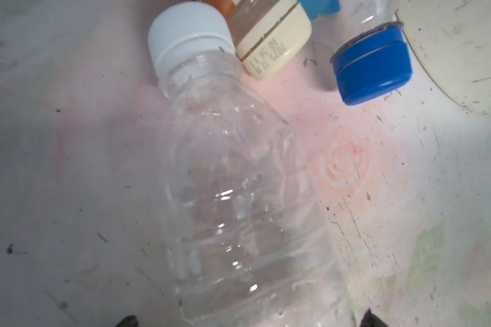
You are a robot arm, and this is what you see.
The horizontal and vertical correction to target the white cap at x=190, y=29 is 0.8 in to the left and 3.8 in up.
Measured along the approach axis, the fingertips are short of the white cap at x=190, y=29 by 1.5 in.
